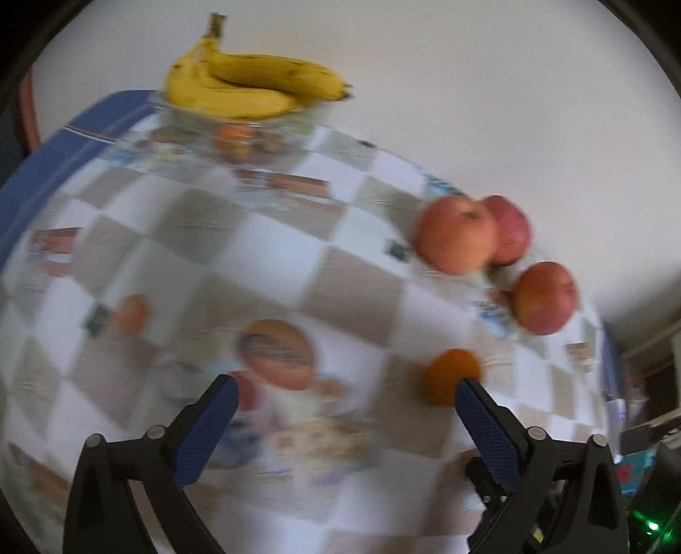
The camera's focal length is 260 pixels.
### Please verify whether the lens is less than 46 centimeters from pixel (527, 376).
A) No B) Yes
B

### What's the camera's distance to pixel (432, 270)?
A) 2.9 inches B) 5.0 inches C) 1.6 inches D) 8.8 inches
D

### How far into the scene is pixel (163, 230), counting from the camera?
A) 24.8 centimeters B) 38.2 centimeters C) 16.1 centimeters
C

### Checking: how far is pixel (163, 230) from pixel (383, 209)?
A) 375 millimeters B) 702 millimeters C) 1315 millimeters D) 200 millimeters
D

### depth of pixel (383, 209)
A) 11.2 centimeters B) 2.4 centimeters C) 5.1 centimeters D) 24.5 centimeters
D

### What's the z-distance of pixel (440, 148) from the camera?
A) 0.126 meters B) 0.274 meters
B

